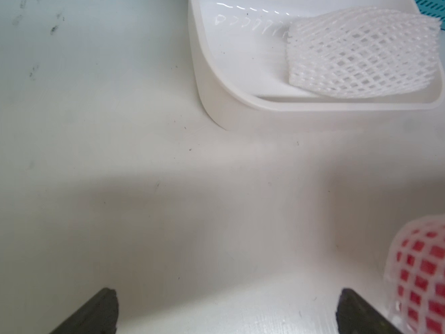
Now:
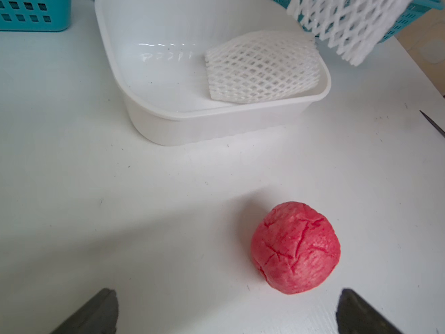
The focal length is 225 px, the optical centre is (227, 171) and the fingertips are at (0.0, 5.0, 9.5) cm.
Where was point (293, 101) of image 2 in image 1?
[394, 107]
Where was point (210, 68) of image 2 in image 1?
[299, 46]
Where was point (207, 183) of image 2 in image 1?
[270, 183]
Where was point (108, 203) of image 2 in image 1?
[163, 188]
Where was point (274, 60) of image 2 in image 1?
[383, 49]
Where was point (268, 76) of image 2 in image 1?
[369, 67]
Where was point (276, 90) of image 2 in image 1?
[373, 87]
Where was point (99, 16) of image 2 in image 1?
out of view
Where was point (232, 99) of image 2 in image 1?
[314, 88]
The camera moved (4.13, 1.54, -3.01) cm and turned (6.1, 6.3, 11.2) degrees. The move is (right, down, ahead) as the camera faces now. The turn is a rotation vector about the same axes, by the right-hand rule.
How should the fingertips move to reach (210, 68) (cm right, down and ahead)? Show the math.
Match in image 1: (299, 46)
Lens distortion: small
Corrected for the turn = (299, 46) rotated by (-6.1, -6.3, -11.2) degrees = (248, 70)
Shift in x = 248 - 210 = 38 px
Pixels from centre = 248 - 227 = 21 px
Depth = (focal length × move right - pixels from centre × move ahead) / shift = (225 × 4.13 - 21 × (-3.01)) / 38 = (929.25 - (-63.21)) / 38 = 992.46 / 38 = 26.1 cm
Right of the camera ≈ -2.0 cm
Down from the camera ≈ -11.2 cm
From the fingertips = (right, down, depth) - fingertips = (-2.0, -11.2, 26.1) - (0.0, 5.0, 9.5) = (-2.0, -16.2, 16.6) cm
Between the fingers? no
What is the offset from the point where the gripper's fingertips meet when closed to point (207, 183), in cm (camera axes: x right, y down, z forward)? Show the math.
Match in image 1: (270, 183)
Lens distortion: small
Corrected for the turn = (270, 183) rotated by (-6.1, -6.3, -11.2) degrees = (249, 201)
Shift in x = 249 - 207 = 42 px
Pixels from centre = 249 - 227 = 22 px
Depth = (focal length × move right - pixels from centre × move ahead) / shift = (225 × 4.13 - 22 × (-3.01)) / 42 = (929.25 - (-66.22)) / 42 = 995.47 / 42 = 23.7 cm
Right of the camera ≈ -2.2 cm
Down from the camera ≈ 1.1 cm
From the fingertips = (right, down, depth) - fingertips = (-2.2, 1.1, 23.7) - (0.0, 5.0, 9.5) = (-2.2, -3.9, 14.2) cm
Between the fingers? no
